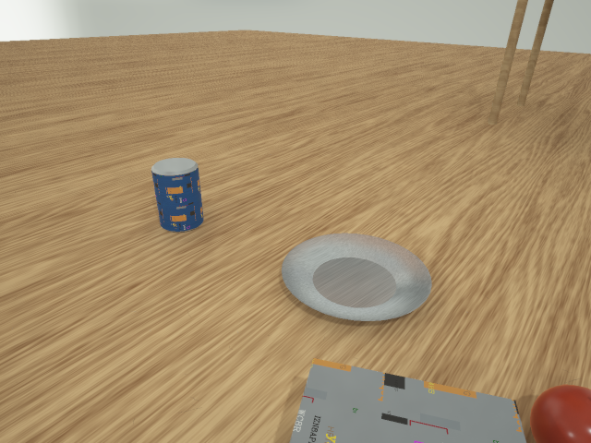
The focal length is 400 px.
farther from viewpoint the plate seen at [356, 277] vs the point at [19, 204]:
point at [19, 204]
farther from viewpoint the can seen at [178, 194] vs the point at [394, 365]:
can seen at [178, 194]
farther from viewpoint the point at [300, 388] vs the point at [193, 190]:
point at [193, 190]
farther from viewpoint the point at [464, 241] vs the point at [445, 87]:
point at [445, 87]
